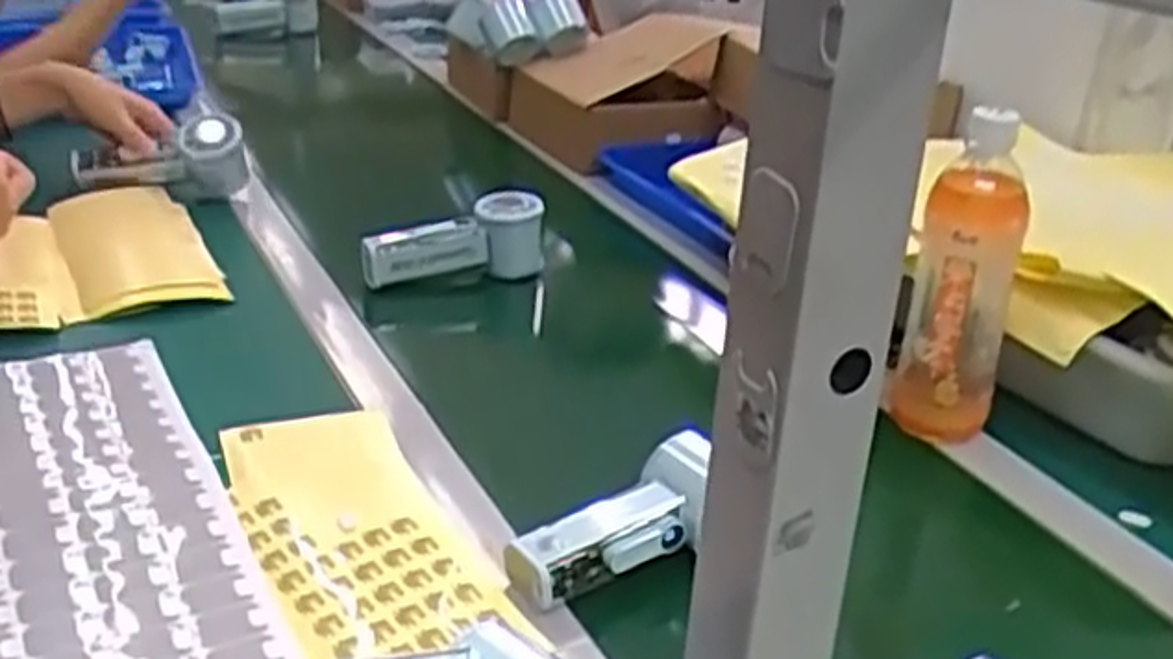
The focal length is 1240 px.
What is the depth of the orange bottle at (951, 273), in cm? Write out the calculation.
Endpoints: (998, 109), (930, 441)
True size: about 21.8 cm
Size in pixels = sqrt((998 - 930)^2 + (441 - 109)^2) = 339 px
Depth = focal length * true size / size in pixels = 1240 * 21.8 / 339 = 79.7 cm
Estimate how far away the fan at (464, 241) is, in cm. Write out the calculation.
Endpoints: (360, 244), (543, 232)
True size: about 14.8 cm
Size in pixels = sqrt((543 - 360)^2 + (244 - 232)^2) = 183 px
Depth = focal length * true size / size in pixels = 1240 * 14.8 / 183 = 100.3 cm
